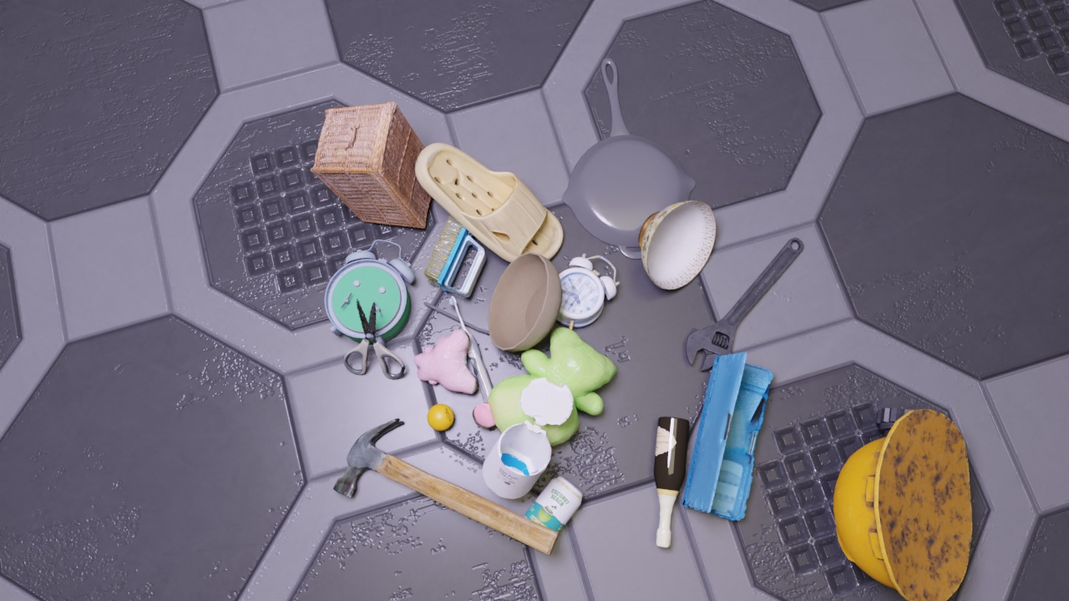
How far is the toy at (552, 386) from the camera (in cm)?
112.0
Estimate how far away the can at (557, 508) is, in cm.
110.2
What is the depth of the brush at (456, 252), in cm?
119.3
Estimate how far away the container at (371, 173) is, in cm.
115.1
